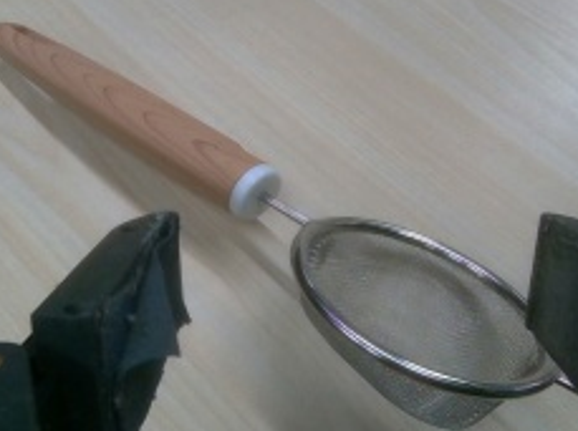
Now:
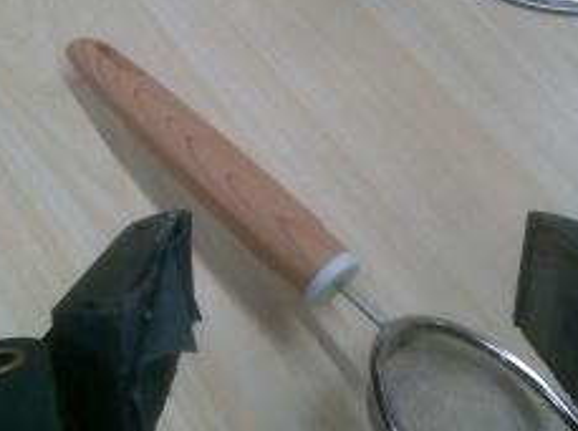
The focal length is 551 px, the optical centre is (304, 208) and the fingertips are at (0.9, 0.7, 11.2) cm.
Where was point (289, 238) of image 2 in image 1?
[205, 157]
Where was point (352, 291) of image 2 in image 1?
[276, 201]
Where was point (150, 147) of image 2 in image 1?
[70, 105]
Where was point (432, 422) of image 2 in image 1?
[371, 313]
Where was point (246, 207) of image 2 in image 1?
[163, 136]
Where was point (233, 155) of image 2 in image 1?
[148, 96]
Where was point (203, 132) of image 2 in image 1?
[118, 82]
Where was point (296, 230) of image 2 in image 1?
[212, 150]
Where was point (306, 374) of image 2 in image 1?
[248, 291]
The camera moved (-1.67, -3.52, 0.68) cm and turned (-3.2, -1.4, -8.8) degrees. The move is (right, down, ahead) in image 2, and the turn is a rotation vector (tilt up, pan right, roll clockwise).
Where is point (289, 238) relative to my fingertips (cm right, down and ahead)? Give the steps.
Same point in image 1: (205, 157)
Lens distortion: small
With the camera's turn undone = (205, 157) rotated by (3.2, 1.4, 8.8) degrees = (229, 113)
Disparity in y = 113 - 238 = -125 px
Pixels from centre = 113 - 208 = -95 px
Depth = (focal length * move down - pixels from centre * move ahead) / disparity = (551 * (-3.52) - (-95) * 0.68) / (-125) = (-1939.52 - (-64.6)) / (-125) = -1874.92 / (-125) = 15.0 cm
Right of the camera = (x - centre x) * depth / focal length = (289 - 304) * 15.0 / 551 = -0.4 cm
Down from the camera = (y - centre y) * depth / focal length = (238 - 208) * 15.0 / 551 = 0.8 cm
Offset = (right, down, depth) - fingertips = (-0.4, 0.8, 15.0) - (0.9, 0.7, 11.2) = (-1.3, 0.1, 3.8) cm
Is that point where the fingertips would close? no
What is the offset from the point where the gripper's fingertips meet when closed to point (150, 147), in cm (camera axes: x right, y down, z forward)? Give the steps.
Same point in image 1: (70, 105)
Lens distortion: small
With the camera's turn undone = (70, 105) rotated by (3.2, 1.4, 8.8) degrees = (103, 40)
Disparity in y = 40 - 147 = -107 px
Pixels from centre = 40 - 208 = -168 px
Depth = (focal length * move down - pixels from centre * move ahead) / disparity = (551 * (-3.52) - (-168) * 0.68) / (-107) = (-1939.52 - (-114.24)) / (-107) = -1825.28 / (-107) = 17.1 cm
Right of the camera = (x - centre x) * depth / focal length = (150 - 304) * 17.1 / 551 = -4.8 cm
Down from the camera = (y - centre y) * depth / focal length = (147 - 208) * 17.1 / 551 = -1.9 cm
Offset = (right, down, depth) - fingertips = (-4.8, -1.9, 17.1) - (0.9, 0.7, 11.2) = (-5.7, -2.6, 5.9) cm
Is that point where the fingertips would close? no
